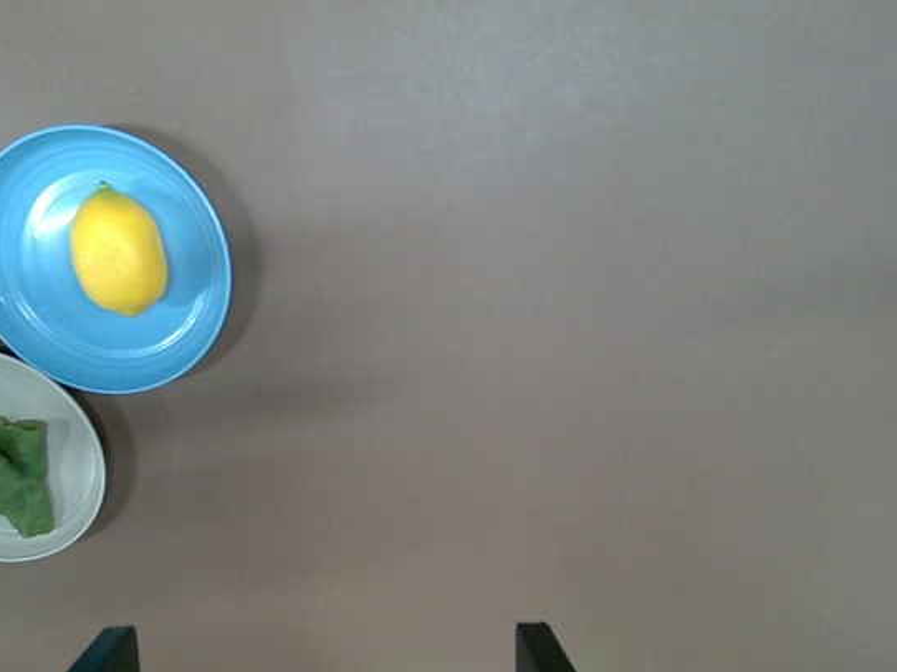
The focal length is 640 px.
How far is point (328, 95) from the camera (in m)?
0.453
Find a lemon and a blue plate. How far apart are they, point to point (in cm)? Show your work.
Lemon: pixel (115, 239), depth ~ 43.0 cm
Blue plate: pixel (27, 197), depth ~ 47.2 cm
Offset across the image ~ 9.3 cm
Depth offset = 47.2 - 43.0 = 4.2 cm
Total distance = sqrt(offset across the image**2 + depth offset**2) = sqrt(9.3**2 + 4.2**2) = 10.2 cm
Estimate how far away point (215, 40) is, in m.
0.441
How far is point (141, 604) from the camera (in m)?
0.614
